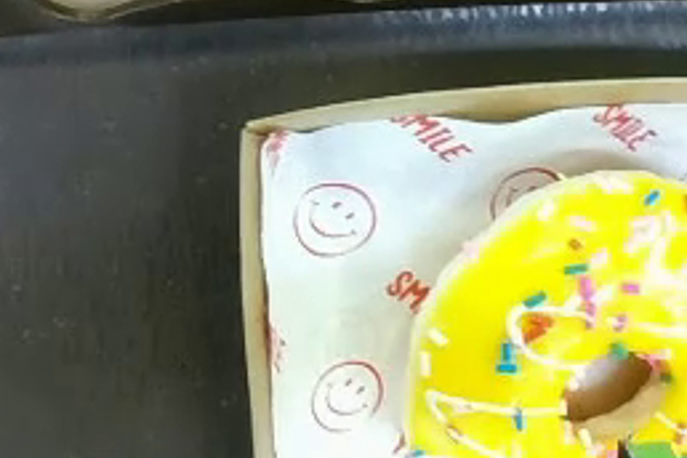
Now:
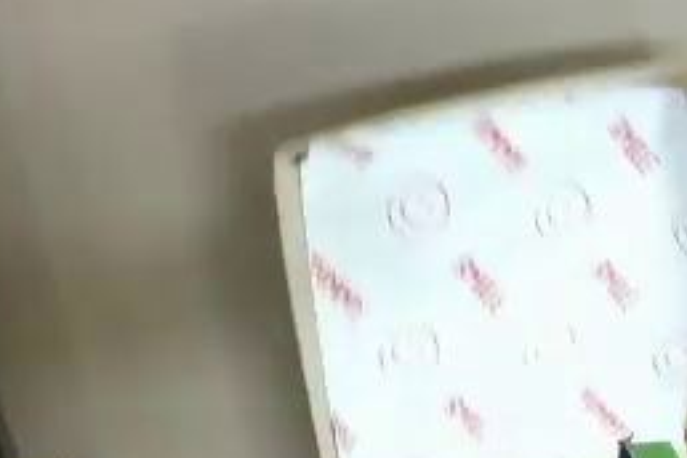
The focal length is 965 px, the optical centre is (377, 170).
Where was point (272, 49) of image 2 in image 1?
out of view
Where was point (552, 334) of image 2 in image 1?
out of view
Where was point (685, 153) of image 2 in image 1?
out of view
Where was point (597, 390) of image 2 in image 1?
out of view
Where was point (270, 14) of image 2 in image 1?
out of view
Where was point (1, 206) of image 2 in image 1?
out of view
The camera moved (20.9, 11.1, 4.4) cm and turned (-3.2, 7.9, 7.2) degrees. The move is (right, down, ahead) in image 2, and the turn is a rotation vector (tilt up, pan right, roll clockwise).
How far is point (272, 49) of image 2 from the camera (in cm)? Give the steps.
Same point in image 1: out of view, so can't triangulate
Depth by eye ≈ 25.5 cm
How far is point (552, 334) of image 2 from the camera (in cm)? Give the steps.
Same point in image 1: out of view, so can't triangulate
Depth by eye ≈ 29.6 cm
